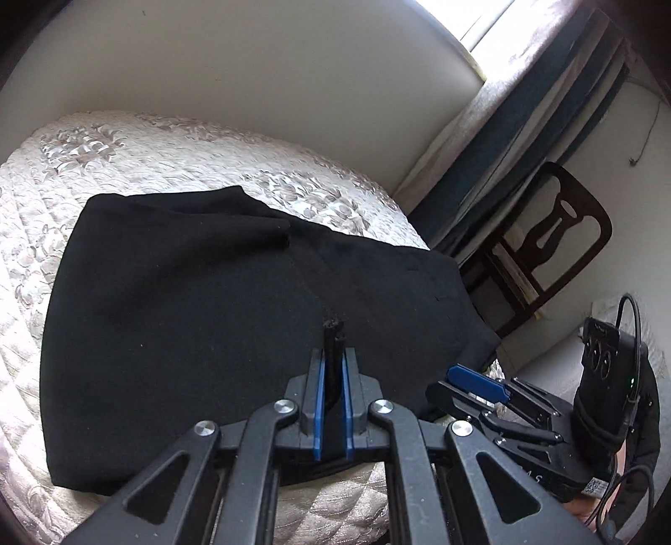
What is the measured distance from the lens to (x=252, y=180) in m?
0.282

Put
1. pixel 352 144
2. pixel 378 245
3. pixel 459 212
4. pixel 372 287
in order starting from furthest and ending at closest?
1. pixel 459 212
2. pixel 352 144
3. pixel 378 245
4. pixel 372 287

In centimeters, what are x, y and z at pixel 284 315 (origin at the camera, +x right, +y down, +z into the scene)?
(-3.3, 1.9, 17.6)

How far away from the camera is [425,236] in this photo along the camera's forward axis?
0.754m

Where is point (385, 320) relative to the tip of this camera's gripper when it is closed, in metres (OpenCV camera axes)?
(0.046, -0.006, 0.090)

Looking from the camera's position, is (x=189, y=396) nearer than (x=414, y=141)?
Yes

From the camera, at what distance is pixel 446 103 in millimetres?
553

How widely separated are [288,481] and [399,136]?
2.471 ft

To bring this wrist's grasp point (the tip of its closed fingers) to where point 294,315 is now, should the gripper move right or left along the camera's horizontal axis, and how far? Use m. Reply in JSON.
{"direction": "left", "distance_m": 0.026}

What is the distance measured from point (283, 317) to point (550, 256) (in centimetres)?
103.6

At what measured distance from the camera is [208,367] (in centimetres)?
12.7

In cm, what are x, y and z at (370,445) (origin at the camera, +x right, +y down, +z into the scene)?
(1.1, 4.5, 6.4)

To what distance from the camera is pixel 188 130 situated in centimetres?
29.4

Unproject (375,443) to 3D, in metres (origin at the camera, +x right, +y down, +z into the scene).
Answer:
(0.012, 0.045, 0.064)

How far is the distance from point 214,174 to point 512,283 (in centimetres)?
110.8

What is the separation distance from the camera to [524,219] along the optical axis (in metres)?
0.830

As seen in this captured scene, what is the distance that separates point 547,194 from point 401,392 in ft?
3.496

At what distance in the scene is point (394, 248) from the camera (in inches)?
12.36

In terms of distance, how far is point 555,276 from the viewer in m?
0.720

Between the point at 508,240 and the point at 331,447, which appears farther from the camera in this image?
the point at 508,240

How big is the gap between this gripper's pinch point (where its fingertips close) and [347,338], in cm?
6.1

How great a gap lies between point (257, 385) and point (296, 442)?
0.262 ft

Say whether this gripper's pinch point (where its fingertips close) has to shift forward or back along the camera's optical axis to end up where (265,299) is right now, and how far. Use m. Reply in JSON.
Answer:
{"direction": "forward", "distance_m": 0.045}

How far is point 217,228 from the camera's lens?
0.178 m

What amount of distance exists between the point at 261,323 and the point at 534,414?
0.605 ft

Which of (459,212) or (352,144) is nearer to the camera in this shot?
(352,144)

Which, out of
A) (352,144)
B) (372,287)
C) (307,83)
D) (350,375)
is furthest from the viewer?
(352,144)
